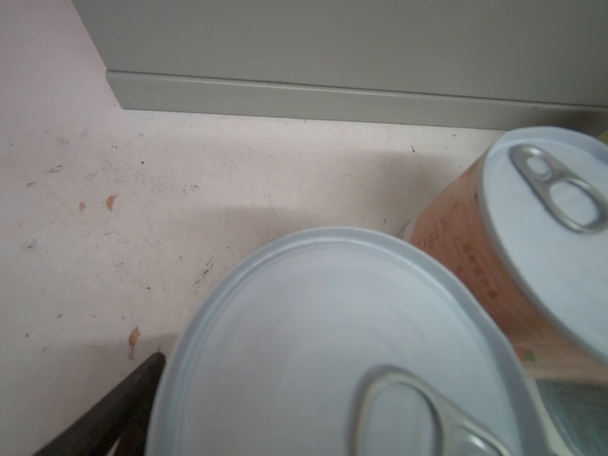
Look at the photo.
distance from camera to the point at (217, 87)? Answer in a sentence. It's roughly 13.8 centimetres from the lens.
Estimate the real-world distance between the white-lidded can at (317, 335) and the point at (217, 87). Tell me briefly. Somewhere around 13.6 centimetres.
Compute the depth of the point at (241, 83) in camera coordinates. Tell me briefly. 13.9 centimetres from the camera.
Along the viewing direction, how far away is the white-lidded can at (317, 335)? Tell me briefly. Close to 5.5 centimetres.
delta depth the point at (67, 204) vs the point at (51, 398)? Answer in a sentence. It's 2.8 centimetres farther away.
What is the Euclidean distance between the point at (587, 267) and the point at (208, 162)? Tell me briefly. Around 15.2 centimetres, point to point.
Estimate how far from the lens the point at (208, 162) is. Answer in a sentence. The camera is 13.8 centimetres from the point at (208, 162).
